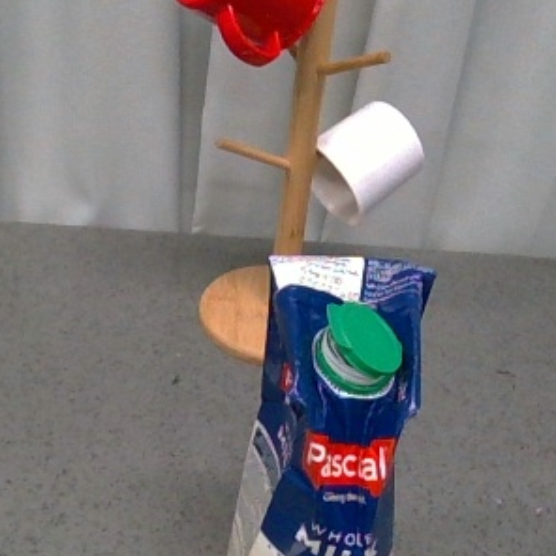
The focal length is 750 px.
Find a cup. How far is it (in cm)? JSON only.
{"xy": [372, 151], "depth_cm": 52.6}
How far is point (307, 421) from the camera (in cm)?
26.5
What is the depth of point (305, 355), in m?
0.27
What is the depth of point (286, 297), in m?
0.29
